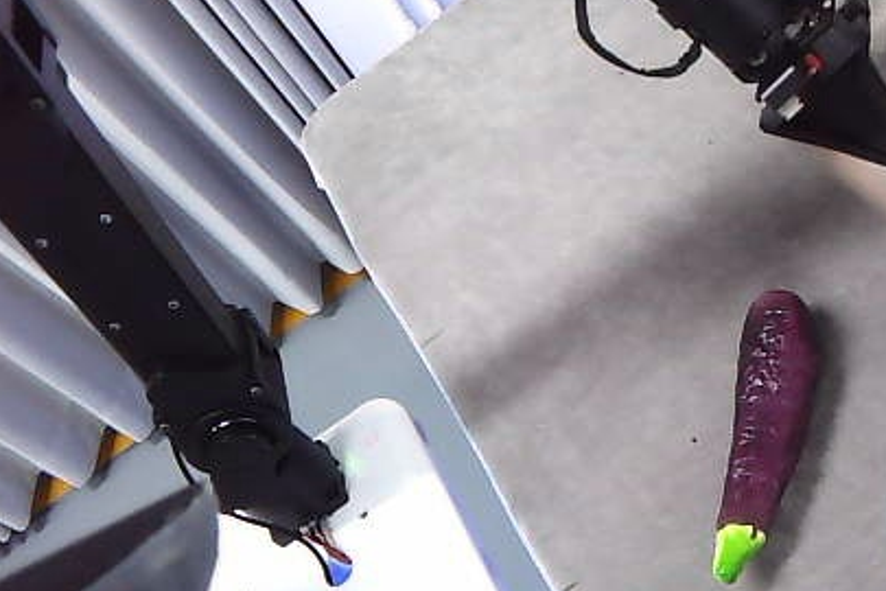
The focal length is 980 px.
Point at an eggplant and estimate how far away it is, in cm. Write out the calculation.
Pixel: (779, 357)
Edge pixels: (733, 432), (804, 442)
Span in pixels = sqrt((804 - 733)^2 + (442 - 432)^2) = 72 px
Real span ≈ 3.8 cm
Depth = focal length * real span / span in pixels = 980 * 3.8 / 72 = 51.7 cm
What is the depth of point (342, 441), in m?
0.67
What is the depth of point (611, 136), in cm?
73.5
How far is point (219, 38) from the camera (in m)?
1.50
